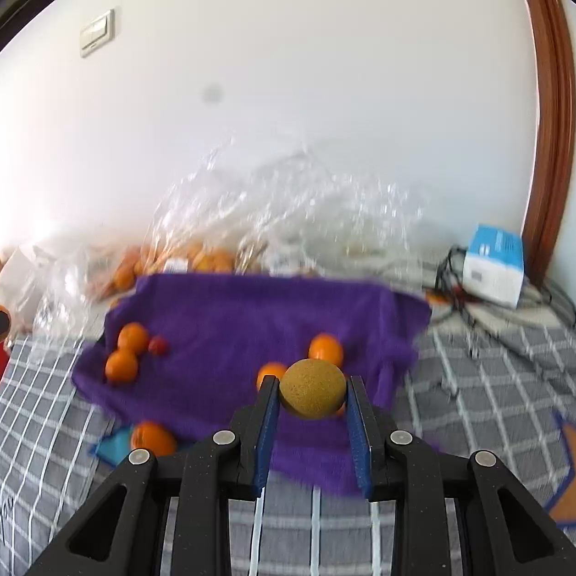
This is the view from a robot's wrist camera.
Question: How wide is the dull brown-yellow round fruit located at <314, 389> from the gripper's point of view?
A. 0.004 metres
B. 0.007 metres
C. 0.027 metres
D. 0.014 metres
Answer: C. 0.027 metres

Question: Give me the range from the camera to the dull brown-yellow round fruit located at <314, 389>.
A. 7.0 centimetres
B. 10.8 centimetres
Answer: B. 10.8 centimetres

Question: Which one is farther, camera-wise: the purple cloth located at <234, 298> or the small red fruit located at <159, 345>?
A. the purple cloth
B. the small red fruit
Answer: A. the purple cloth

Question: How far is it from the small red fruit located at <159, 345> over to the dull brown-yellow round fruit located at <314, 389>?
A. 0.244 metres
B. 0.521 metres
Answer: A. 0.244 metres

